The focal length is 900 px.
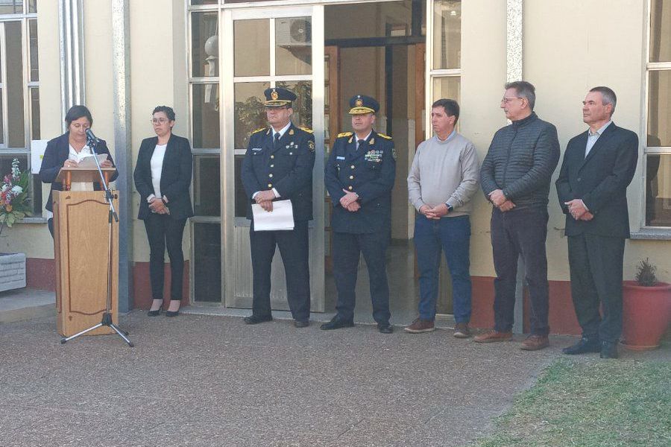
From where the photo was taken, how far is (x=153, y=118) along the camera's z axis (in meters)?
7.23

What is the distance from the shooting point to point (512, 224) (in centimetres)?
614

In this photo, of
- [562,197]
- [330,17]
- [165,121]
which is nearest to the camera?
[562,197]

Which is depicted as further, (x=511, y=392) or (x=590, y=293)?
(x=590, y=293)

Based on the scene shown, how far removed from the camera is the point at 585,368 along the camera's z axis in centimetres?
545

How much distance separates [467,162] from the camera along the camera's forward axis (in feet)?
21.1

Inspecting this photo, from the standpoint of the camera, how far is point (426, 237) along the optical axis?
6.59 m

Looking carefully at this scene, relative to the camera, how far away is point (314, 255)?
7.37 meters

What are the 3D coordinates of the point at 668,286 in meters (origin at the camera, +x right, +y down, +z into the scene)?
(2.19, 0.41, 5.94)

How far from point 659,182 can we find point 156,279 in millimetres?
3952

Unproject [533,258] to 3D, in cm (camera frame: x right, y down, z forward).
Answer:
(133, 24, 609)

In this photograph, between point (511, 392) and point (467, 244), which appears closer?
point (511, 392)

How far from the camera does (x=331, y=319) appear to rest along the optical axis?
6.99 meters

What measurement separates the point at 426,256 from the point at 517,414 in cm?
221

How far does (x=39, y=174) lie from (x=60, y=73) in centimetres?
98

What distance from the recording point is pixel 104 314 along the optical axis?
648 centimetres

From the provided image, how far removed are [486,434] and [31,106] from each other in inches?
223

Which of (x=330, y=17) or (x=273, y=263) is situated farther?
(x=330, y=17)

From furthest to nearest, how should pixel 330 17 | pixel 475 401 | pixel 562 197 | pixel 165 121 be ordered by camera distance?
pixel 330 17, pixel 165 121, pixel 562 197, pixel 475 401

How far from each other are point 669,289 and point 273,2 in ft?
12.4

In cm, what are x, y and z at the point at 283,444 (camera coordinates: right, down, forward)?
(-23, 100, 409)

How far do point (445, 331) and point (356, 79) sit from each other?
5.42 m

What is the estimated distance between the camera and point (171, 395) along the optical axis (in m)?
4.91
